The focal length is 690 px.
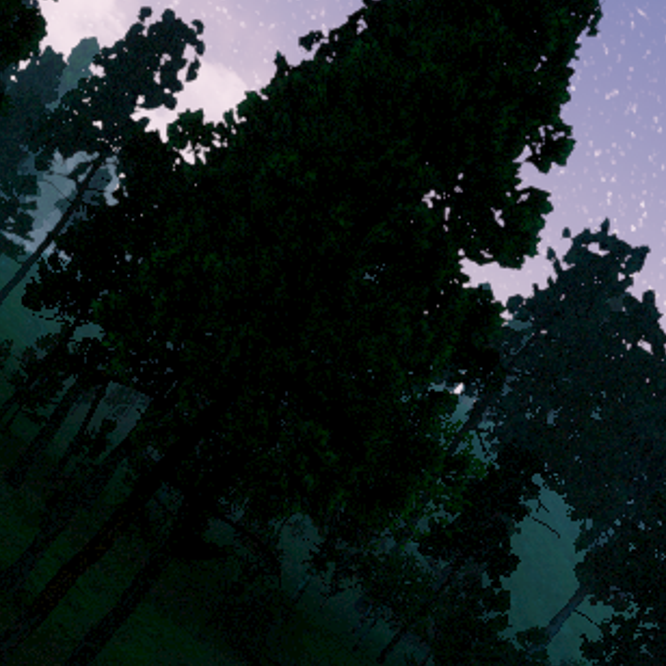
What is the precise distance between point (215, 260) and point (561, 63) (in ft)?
38.3

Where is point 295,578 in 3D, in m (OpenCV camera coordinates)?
(-4.32, 26.95, 73.05)

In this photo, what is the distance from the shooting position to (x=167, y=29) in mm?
78442

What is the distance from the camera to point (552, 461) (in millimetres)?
78718

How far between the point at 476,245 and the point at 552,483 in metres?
65.6

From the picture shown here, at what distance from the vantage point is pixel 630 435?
81930mm

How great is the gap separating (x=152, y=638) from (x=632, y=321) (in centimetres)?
6404

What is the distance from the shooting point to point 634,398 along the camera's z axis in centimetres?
7937

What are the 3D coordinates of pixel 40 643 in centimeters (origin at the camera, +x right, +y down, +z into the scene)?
(-1428, 1515, 3108)

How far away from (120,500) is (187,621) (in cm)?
3257

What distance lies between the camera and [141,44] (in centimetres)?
7607

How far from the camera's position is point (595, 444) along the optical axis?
79.0 metres

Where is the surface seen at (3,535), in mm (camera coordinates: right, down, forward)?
(-19264, 11848, 37580)

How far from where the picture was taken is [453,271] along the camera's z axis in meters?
16.7

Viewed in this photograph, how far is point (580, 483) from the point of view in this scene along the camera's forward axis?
267 feet

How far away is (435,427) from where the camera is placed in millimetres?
18191
